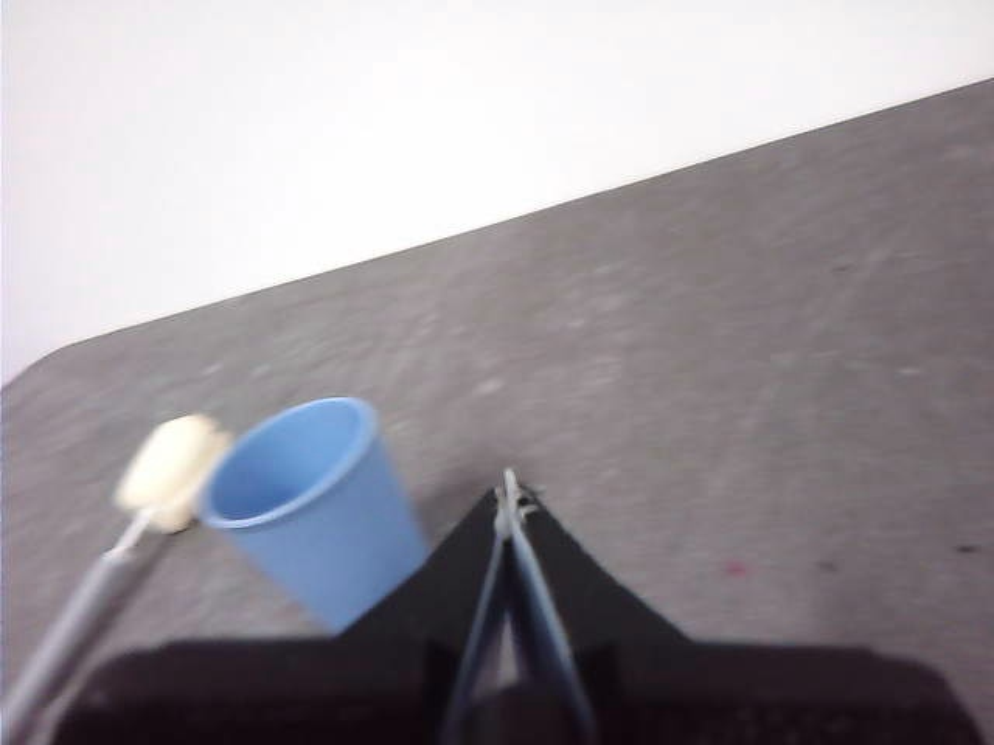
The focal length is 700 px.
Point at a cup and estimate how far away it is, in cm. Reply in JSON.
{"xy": [330, 539], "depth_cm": 28.8}
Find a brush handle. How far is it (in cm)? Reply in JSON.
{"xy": [112, 575], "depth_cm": 45.4}
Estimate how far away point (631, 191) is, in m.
0.706
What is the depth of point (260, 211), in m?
0.813
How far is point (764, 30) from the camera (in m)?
0.624
